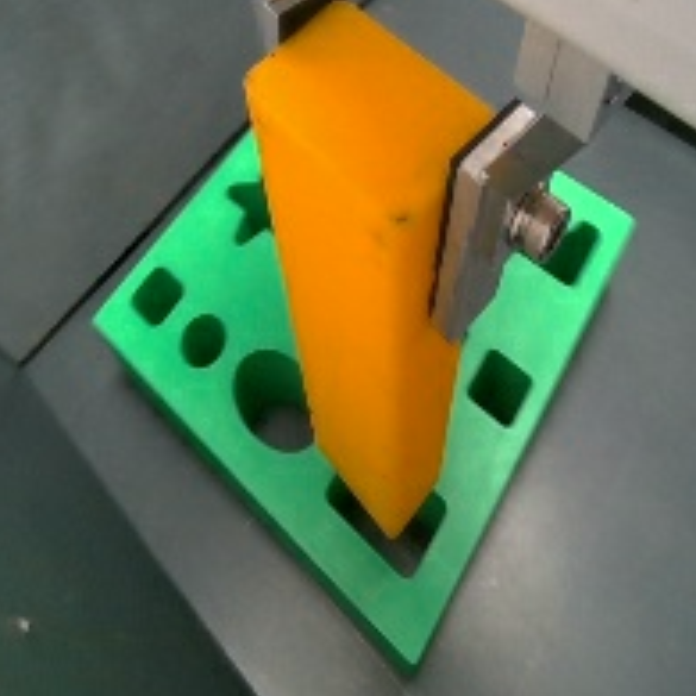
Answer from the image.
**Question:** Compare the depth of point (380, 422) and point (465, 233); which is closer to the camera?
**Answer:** Should be point (465, 233).

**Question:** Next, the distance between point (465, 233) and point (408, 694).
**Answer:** My estimate is 23.1 cm.

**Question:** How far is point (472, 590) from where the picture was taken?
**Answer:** Point (472, 590) sits about 30.3 cm away.

